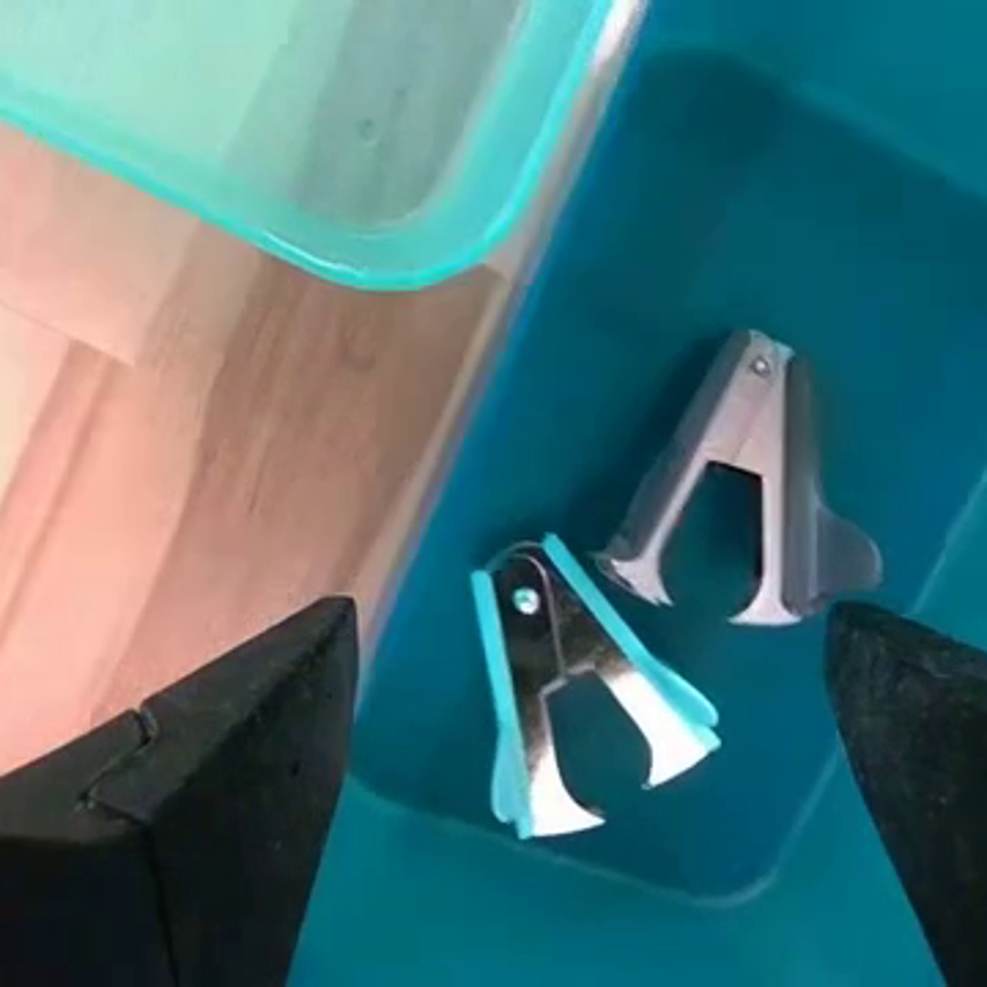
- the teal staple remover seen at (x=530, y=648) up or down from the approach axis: down
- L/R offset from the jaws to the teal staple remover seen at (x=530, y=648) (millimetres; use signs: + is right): -7
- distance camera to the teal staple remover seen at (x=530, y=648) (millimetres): 174
